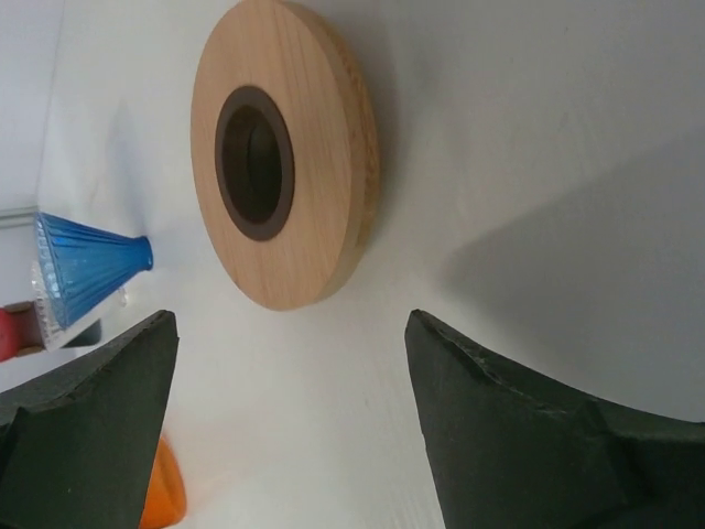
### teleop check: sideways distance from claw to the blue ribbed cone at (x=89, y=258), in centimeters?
Best guess: 15.8cm left.

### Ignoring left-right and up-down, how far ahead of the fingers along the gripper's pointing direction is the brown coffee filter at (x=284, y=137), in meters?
That'd be 0.063m.

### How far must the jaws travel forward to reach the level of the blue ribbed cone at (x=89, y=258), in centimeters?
Something like 15.4cm.

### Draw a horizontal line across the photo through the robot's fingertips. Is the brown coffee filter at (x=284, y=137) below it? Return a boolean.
False.

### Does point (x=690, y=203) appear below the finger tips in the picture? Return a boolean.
False.

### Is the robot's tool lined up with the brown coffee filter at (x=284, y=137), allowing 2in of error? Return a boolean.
true

